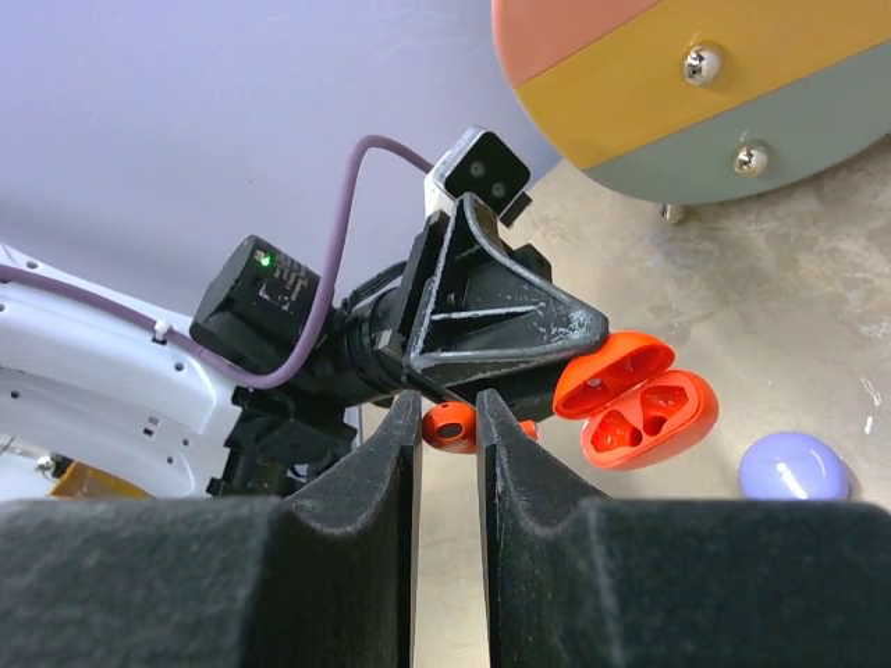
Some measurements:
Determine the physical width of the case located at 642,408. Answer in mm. The case located at 642,408: about 42 mm.
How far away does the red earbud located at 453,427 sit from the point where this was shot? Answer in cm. Around 15.3 cm.
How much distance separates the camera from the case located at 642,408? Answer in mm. It's roughly 188 mm from the lens.
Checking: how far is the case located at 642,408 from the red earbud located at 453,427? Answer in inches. ~2.9 in
